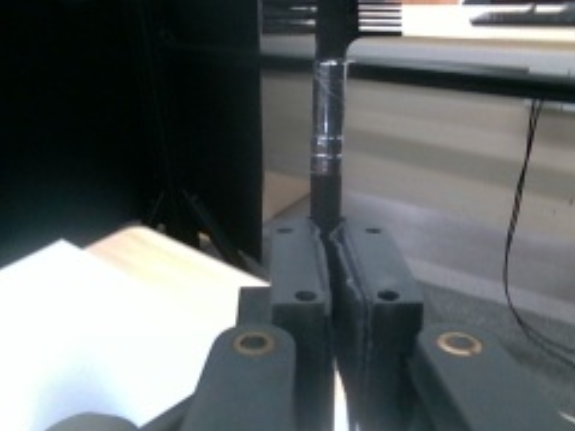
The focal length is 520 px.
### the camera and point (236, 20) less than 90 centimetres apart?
no

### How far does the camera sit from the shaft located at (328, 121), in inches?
approx. 4.0 inches

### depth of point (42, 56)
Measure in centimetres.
approx. 132.1 centimetres

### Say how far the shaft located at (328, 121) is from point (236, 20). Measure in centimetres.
approx. 124.4 centimetres

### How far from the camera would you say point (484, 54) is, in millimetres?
approx. 1219 millimetres

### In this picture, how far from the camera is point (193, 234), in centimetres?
approx. 167.1 centimetres

